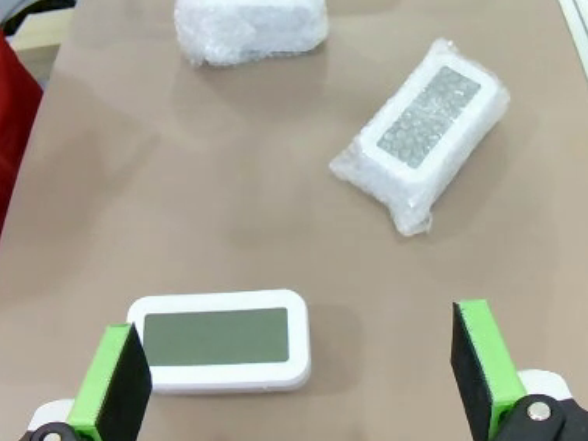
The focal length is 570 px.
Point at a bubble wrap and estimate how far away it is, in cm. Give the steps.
Position in the image: (249, 11)
Endpoints: (176, 21), (324, 4)
Span in pixels = √((324 - 176)² + (21 - 4)²) = 149 px
Real span ≈ 14.8 cm
Distance = focal length × real span / span in pixels = 570 × 14.8 / 149 = 56.6 cm
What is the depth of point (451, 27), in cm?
59.4
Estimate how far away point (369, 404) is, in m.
0.405
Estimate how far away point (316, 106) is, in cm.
55.3
